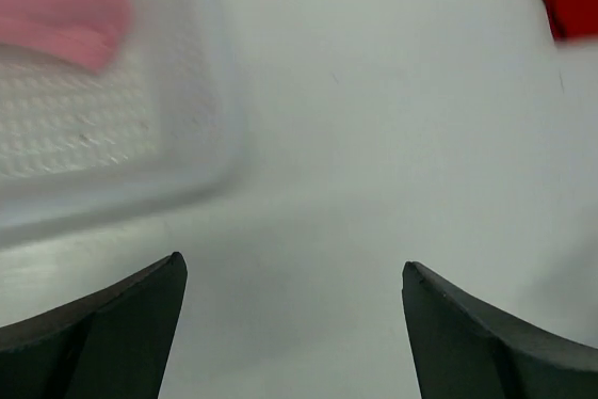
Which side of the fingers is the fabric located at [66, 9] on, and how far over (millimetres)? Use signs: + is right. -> -175
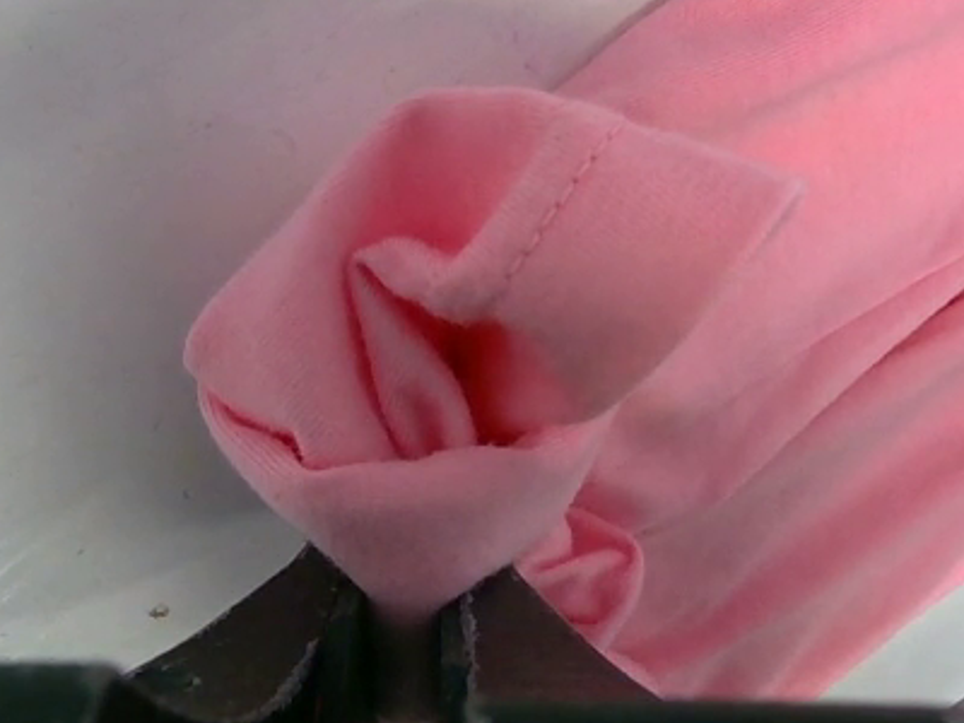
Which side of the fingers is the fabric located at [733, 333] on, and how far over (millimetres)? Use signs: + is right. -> 53
